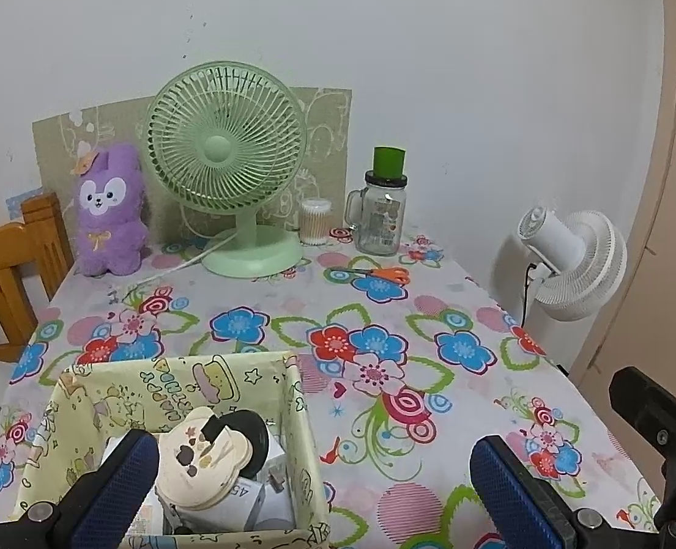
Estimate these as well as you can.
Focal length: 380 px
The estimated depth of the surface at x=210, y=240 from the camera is 639 mm.
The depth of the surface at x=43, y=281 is 572 mm.
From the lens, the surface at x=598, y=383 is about 1180 mm away.
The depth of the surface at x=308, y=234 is 691 mm.
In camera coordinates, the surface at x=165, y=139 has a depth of 428 mm.
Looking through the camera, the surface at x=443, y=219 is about 842 mm away.
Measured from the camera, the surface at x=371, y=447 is 318 mm away.
